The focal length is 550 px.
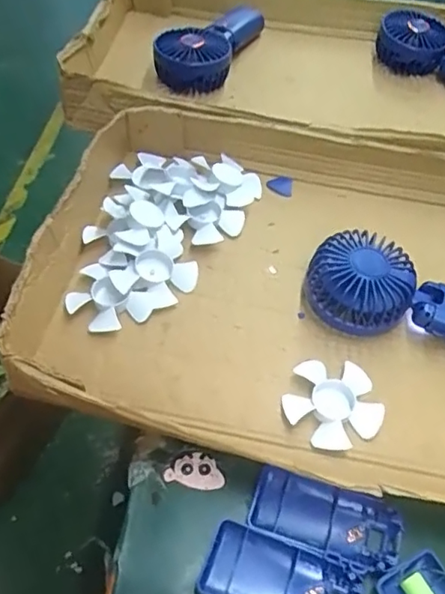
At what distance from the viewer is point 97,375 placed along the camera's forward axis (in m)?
0.41

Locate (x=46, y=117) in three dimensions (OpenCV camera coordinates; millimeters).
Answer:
(-589, -603, 1867)

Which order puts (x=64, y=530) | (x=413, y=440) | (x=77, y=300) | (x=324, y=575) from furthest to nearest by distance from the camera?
1. (x=64, y=530)
2. (x=77, y=300)
3. (x=413, y=440)
4. (x=324, y=575)

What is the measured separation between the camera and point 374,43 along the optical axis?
0.72 meters

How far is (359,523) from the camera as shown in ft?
1.15

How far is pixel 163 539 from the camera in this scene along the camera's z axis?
0.34 meters

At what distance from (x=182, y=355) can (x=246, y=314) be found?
0.07 metres

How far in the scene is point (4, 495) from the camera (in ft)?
3.39

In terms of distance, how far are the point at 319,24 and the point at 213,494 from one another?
2.085ft

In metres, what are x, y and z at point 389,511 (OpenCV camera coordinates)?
(0.108, 0.138, 0.347)

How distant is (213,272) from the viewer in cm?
47.9

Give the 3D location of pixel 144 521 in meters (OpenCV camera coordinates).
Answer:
(-0.050, 0.144, 0.352)

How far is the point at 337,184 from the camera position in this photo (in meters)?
0.54

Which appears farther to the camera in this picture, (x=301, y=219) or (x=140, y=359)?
(x=301, y=219)

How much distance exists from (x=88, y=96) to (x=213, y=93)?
152 millimetres

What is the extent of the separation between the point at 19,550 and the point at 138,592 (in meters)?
0.81

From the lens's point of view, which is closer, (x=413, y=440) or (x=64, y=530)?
(x=413, y=440)

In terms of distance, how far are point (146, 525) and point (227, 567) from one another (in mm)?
58

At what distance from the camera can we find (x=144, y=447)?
1.249ft

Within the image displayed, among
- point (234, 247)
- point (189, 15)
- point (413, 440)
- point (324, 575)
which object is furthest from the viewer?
point (189, 15)

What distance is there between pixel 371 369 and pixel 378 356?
1.4cm

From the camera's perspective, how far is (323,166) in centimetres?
53.6

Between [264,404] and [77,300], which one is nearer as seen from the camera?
[264,404]
